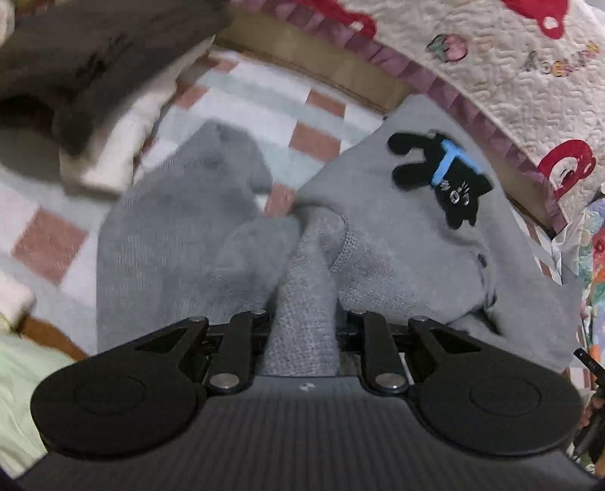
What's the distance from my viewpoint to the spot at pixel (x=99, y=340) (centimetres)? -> 14.4 centimetres
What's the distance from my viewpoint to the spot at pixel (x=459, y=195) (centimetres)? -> 32.1 centimetres
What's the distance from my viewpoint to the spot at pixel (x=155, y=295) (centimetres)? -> 17.6 centimetres
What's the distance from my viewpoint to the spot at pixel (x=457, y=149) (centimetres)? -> 36.7 centimetres
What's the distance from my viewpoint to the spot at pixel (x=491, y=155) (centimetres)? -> 52.9 centimetres
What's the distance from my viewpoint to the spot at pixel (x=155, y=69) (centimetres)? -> 22.1 centimetres
